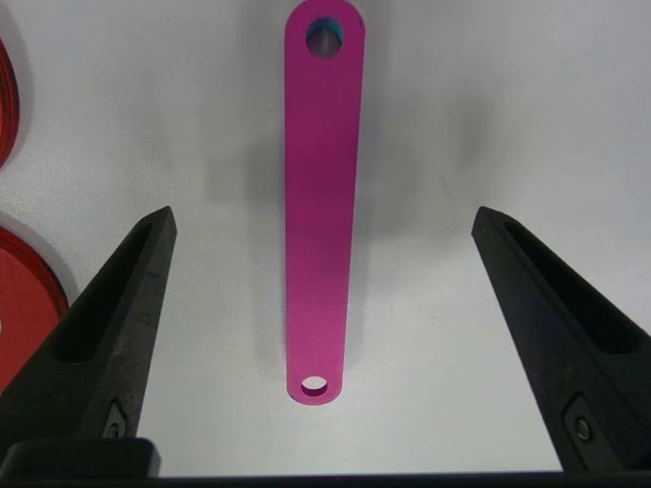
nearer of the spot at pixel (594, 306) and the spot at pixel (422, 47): The spot at pixel (594, 306).
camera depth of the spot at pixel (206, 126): 5.0 inches.
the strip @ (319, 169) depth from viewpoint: 4.8 inches.
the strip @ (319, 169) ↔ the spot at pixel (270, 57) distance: 1.3 inches.
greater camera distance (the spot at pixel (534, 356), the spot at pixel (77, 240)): The spot at pixel (77, 240).
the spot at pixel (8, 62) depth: 4.5 inches.
